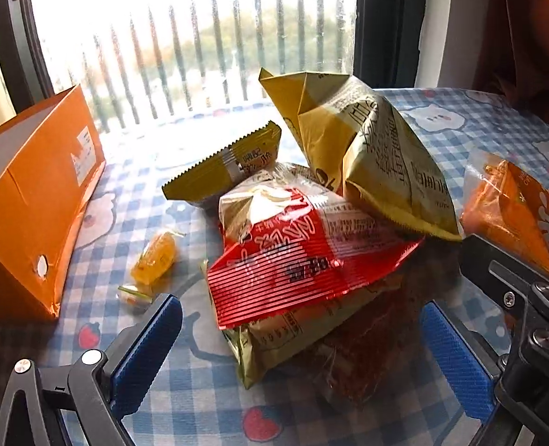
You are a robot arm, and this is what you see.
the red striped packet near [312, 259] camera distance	11.6 cm.
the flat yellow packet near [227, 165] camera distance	19.2 cm.
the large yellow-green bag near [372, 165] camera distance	13.3 cm.
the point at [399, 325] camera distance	15.9 cm.
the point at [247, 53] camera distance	53.9 cm.
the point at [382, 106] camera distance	15.4 cm.
